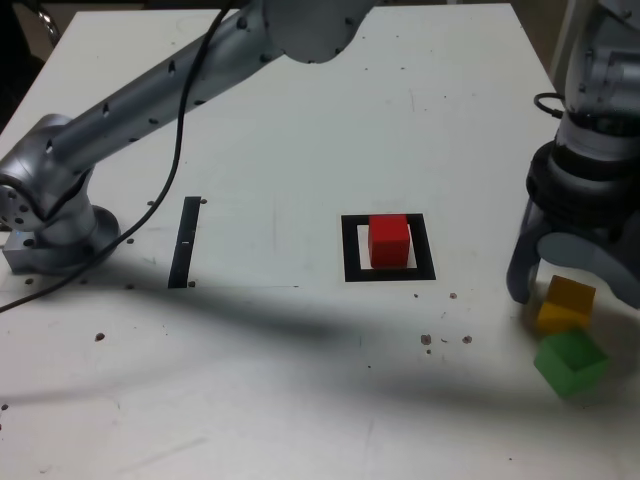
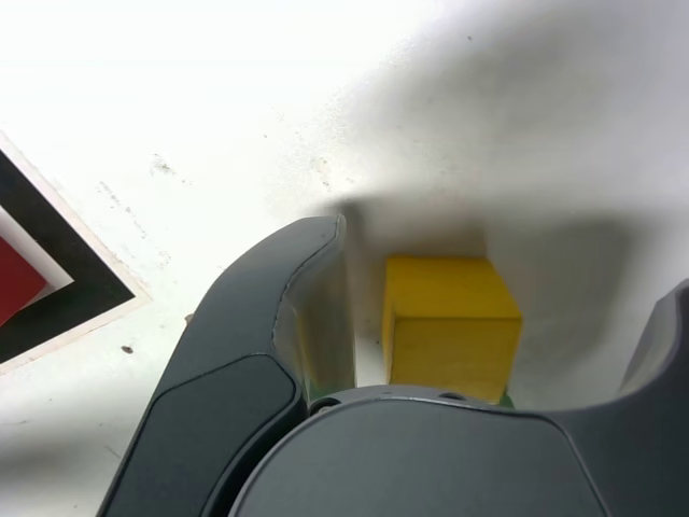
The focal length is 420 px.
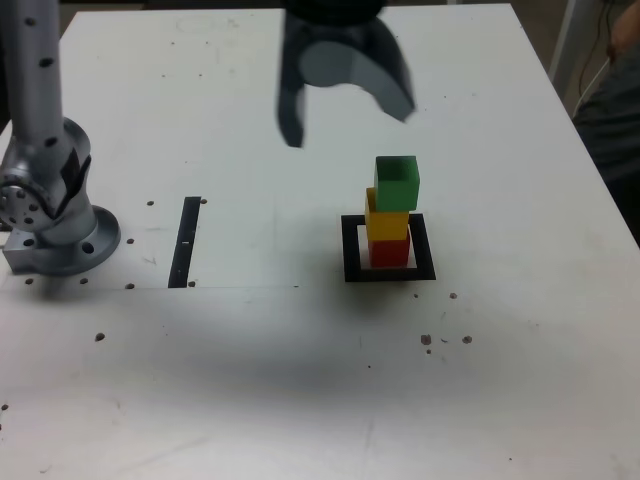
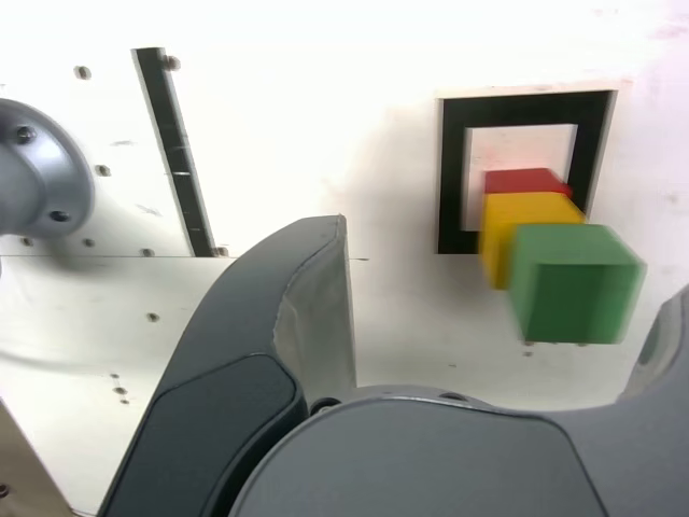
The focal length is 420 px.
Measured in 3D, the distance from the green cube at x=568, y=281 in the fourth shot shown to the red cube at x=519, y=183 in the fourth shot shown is 9 cm.
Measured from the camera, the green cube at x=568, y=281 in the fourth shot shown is 17 cm away.
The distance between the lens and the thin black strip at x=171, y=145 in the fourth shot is 29 cm.
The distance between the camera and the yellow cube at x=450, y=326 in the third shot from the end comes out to 13 cm.
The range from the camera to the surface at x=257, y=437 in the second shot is 6 cm.
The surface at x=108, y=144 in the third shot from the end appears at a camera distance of 15 cm.
